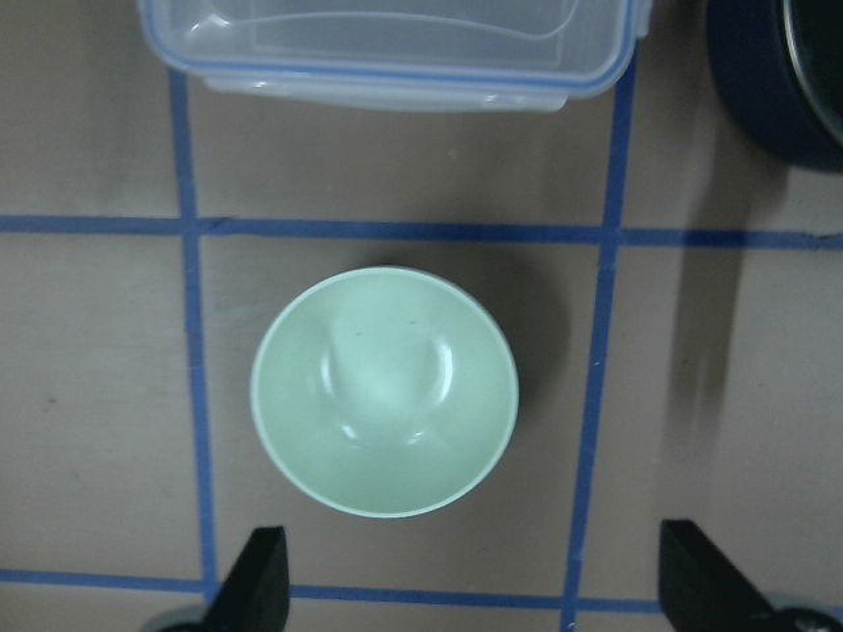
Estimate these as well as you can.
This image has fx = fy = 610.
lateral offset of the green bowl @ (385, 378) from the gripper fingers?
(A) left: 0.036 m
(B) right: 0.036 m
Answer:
(A)
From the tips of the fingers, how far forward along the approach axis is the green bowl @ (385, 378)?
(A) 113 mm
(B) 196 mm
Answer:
(B)
